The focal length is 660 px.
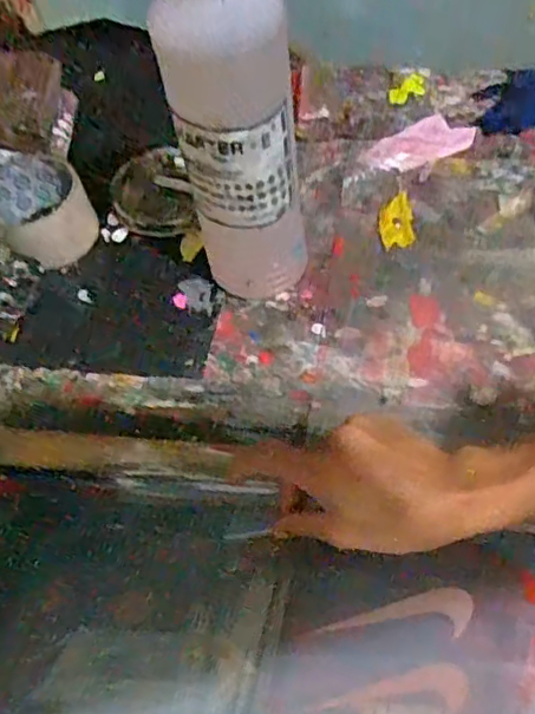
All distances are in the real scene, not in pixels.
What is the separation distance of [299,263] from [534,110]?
0.288 m

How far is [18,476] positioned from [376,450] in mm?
252

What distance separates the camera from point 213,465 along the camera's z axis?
17.26 inches

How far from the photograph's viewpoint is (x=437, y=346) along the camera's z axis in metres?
0.522

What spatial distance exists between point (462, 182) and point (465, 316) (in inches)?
5.88

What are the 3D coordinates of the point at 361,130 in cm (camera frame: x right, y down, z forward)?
(9.4, -20.8, 68.3)

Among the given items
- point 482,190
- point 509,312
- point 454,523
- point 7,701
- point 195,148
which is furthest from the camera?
point 482,190

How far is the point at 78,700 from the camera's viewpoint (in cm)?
39.2

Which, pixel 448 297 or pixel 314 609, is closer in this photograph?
pixel 314 609

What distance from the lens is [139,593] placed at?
16.68 inches

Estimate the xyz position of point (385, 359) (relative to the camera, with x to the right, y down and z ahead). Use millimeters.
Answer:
(94, 4, 522)

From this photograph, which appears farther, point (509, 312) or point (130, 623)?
point (509, 312)

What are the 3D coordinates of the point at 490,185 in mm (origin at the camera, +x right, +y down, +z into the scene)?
(202, -147, 618)

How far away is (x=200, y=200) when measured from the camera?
519mm

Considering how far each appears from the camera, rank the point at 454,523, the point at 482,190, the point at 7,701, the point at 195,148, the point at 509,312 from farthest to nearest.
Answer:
the point at 482,190 → the point at 509,312 → the point at 195,148 → the point at 7,701 → the point at 454,523

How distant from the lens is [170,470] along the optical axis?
44.6 cm

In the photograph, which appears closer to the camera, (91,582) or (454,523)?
(454,523)

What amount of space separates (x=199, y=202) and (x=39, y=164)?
210 mm

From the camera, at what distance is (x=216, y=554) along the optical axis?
0.425 meters

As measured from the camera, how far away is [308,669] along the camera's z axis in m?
0.382

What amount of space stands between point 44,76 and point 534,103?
45.7 centimetres

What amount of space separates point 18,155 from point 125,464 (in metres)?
0.340

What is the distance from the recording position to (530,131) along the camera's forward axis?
0.662m
